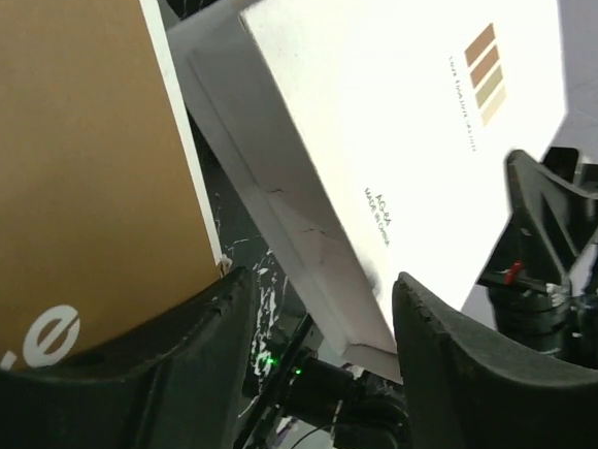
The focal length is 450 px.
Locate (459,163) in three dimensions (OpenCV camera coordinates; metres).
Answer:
(0.069, -0.026, 0.188)

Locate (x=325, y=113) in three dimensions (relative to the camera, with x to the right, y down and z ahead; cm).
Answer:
(0.8, -3.2, 12.8)

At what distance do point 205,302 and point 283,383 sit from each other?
1.161 ft

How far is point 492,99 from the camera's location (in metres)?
0.204

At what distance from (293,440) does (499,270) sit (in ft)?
1.217

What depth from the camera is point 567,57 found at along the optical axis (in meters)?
0.407

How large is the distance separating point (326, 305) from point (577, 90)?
0.398 m

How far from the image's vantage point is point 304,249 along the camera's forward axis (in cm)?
15.8

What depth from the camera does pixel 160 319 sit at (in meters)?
0.100

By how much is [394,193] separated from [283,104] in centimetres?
5.7

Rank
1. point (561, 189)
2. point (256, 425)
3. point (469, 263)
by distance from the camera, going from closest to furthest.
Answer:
1. point (469, 263)
2. point (561, 189)
3. point (256, 425)

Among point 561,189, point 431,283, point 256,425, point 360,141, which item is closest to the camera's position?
point 360,141

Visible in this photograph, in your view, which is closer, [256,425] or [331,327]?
[331,327]

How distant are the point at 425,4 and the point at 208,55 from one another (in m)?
0.087

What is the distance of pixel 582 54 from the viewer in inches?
15.78

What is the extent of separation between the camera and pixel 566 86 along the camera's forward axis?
424mm

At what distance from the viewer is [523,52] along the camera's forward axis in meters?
0.224

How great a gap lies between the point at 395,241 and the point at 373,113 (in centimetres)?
4.7

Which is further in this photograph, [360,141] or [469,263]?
[469,263]

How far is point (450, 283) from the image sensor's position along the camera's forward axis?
195 millimetres

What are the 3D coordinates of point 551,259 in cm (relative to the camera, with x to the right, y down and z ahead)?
(14.1, 2.0, 24.0)

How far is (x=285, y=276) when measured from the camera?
383 mm
